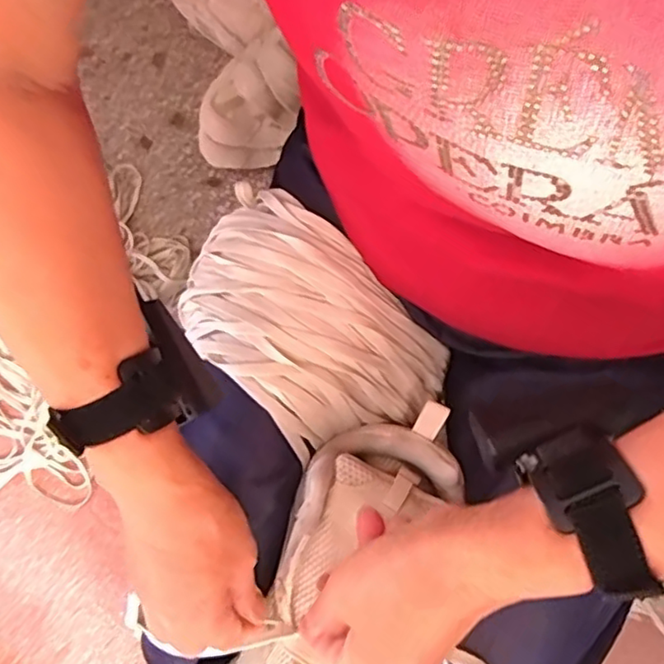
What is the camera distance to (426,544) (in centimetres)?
26.1

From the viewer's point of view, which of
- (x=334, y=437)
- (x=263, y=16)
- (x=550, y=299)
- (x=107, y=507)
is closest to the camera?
(x=550, y=299)

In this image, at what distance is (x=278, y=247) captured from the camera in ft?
1.309

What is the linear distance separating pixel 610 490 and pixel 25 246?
245 mm

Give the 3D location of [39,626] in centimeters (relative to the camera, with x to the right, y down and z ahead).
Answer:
(-35.1, 35.4, 75.1)

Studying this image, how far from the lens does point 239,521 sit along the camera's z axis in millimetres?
323

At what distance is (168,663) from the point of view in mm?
408

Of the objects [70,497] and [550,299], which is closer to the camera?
[550,299]

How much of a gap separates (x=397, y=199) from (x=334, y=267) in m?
0.094

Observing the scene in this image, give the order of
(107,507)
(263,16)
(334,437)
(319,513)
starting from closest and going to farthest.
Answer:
(319,513)
(334,437)
(107,507)
(263,16)

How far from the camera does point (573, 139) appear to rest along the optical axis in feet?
0.569

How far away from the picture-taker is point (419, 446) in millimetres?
397

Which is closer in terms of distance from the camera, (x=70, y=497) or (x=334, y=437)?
(x=334, y=437)

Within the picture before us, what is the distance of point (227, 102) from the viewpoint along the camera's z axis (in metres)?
0.885

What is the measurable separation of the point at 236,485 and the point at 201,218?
62.8cm

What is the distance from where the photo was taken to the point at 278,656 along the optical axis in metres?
0.366

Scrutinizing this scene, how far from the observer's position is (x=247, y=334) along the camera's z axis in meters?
0.387

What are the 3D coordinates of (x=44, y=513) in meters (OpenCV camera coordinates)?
(-0.364, 0.229, 0.789)

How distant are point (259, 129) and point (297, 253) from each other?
580 millimetres

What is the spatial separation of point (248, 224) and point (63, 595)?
1.929 ft

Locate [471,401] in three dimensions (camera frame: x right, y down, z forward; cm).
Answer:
(9.4, 4.7, 42.1)

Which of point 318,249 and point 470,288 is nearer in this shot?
point 470,288

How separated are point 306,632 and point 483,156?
0.837 ft
